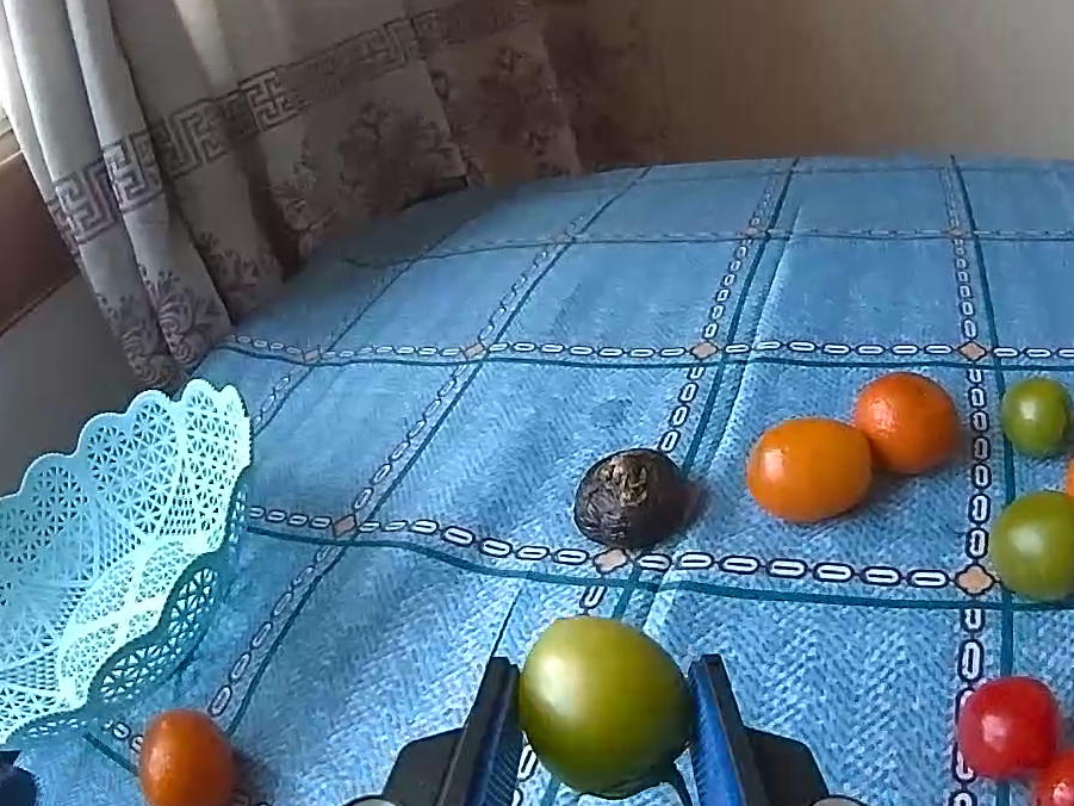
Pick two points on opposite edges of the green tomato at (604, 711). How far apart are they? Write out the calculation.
Actual size ≈ 2.9 cm
Edges: (604, 798), (606, 619)
Apparent size = √((606 - 604)² + (798 - 619)²) = 179 px
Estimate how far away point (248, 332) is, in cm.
45.6
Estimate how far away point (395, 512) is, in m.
0.304
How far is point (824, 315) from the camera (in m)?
0.336
